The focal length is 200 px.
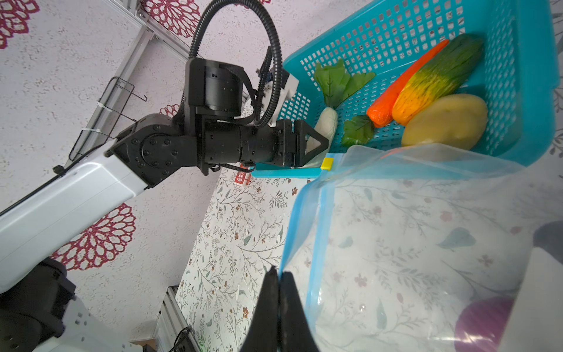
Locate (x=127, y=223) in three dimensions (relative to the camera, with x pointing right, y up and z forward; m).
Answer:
(-0.475, -0.154, 0.615)

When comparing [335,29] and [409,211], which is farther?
[335,29]

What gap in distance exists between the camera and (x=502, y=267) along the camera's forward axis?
170 millimetres

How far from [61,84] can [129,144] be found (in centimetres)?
55.6

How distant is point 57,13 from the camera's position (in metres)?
0.507

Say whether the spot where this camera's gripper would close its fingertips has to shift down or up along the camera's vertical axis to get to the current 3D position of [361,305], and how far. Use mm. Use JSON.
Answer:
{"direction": "down", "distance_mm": 103}

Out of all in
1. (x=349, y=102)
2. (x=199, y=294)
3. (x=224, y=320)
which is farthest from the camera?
(x=199, y=294)

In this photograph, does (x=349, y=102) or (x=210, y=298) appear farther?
(x=210, y=298)

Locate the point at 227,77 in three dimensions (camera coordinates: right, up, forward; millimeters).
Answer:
(-62, 103, 233)

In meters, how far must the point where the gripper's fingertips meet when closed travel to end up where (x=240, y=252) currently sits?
0.420

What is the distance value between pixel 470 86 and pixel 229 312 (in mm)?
560

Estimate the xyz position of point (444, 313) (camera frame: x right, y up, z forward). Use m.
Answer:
(0.153, -0.123, 0.182)

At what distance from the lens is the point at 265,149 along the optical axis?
0.943ft

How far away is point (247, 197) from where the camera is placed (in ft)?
1.777

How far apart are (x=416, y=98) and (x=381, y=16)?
0.445 feet

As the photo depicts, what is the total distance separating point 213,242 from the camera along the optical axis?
1.919 ft

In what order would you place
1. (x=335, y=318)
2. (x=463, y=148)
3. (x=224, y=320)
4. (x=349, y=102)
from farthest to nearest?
(x=224, y=320) > (x=349, y=102) > (x=335, y=318) > (x=463, y=148)

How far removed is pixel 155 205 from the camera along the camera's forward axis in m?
0.662

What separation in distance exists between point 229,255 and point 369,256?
371 mm

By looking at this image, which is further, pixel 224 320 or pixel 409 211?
pixel 224 320

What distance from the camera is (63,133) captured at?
522mm

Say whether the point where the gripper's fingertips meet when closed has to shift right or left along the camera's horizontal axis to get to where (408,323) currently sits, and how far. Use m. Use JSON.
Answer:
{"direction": "right", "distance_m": 0.132}

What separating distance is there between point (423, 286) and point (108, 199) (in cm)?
34.5

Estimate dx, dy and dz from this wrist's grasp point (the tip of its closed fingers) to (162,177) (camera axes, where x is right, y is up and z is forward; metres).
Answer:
(-0.135, 0.043, 0.134)

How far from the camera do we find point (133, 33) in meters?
0.610

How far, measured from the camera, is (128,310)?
626 mm

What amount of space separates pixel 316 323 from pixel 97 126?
0.695m
